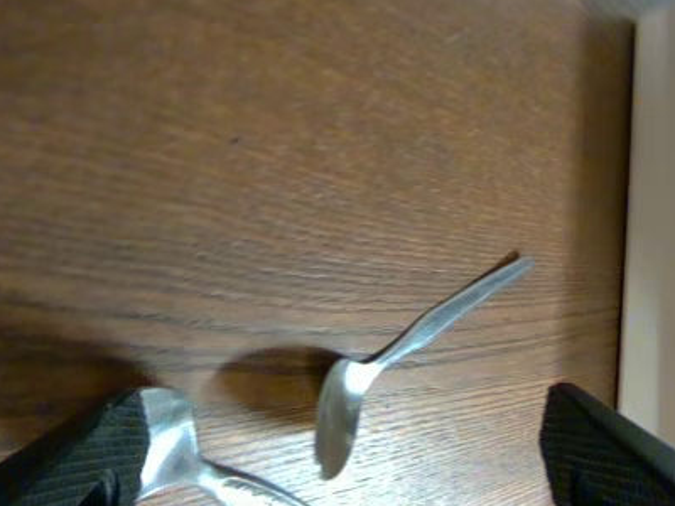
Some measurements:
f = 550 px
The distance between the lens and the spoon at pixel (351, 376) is 17 cm.
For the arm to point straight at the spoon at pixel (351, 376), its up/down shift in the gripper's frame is 5 cm down.
